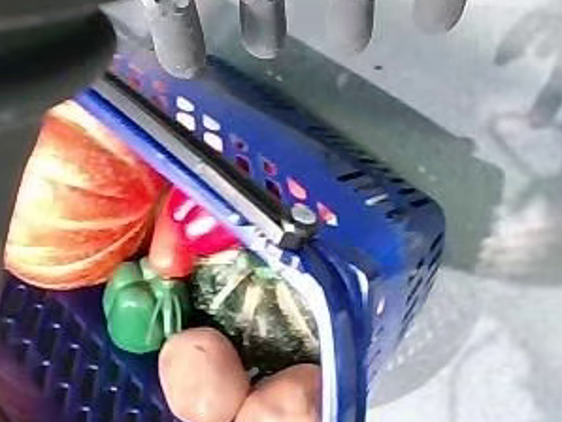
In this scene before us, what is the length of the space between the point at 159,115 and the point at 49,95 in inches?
10.69

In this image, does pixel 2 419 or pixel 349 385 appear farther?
pixel 2 419

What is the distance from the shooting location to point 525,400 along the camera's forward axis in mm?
652

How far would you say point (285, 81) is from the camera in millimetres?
700

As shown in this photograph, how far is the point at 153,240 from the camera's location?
1.778 feet

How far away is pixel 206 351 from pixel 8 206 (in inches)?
18.82

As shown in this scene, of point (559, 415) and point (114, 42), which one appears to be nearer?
point (114, 42)

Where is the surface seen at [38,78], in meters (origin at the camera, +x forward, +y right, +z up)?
(0.061, -0.024, 0.014)

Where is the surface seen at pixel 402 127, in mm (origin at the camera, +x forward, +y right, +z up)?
(649, 136, 93)

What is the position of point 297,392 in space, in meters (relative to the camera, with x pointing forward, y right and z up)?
(0.510, 0.015, -0.153)

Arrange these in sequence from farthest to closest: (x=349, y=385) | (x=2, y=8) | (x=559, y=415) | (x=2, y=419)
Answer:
(x=559, y=415), (x=2, y=419), (x=349, y=385), (x=2, y=8)

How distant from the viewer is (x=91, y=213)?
0.500 m

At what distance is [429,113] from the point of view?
631mm

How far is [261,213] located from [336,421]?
4.60 inches

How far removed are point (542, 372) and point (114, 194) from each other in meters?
0.475

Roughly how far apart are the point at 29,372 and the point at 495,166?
1.584 feet

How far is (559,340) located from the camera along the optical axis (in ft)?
2.035

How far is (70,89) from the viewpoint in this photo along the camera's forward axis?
0.216ft

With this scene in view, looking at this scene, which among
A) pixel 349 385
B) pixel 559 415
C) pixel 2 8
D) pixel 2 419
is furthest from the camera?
pixel 559 415

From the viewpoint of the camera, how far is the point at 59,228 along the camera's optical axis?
48.8 centimetres

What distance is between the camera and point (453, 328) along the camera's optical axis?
674 mm

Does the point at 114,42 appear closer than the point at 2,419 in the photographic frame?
Yes

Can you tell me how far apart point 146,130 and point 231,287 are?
0.850 ft
